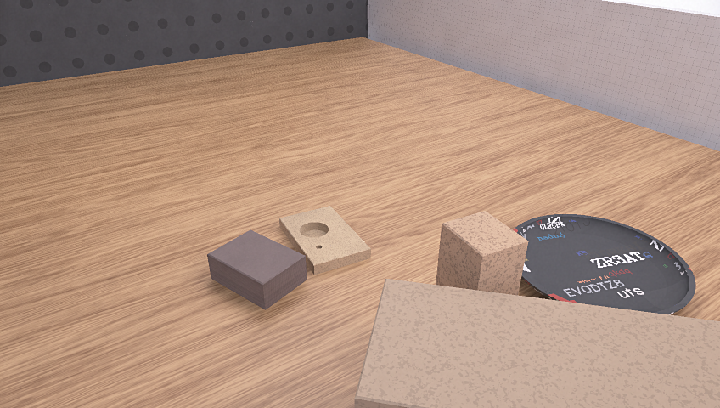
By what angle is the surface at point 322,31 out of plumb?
0°
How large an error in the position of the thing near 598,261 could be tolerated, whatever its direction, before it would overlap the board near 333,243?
11 cm
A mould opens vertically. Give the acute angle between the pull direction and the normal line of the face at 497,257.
90°
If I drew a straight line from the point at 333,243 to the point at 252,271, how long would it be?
8 cm
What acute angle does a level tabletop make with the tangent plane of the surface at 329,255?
1°
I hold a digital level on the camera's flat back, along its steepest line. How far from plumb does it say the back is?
29°
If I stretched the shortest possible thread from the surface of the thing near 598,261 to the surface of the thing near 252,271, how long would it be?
15 cm
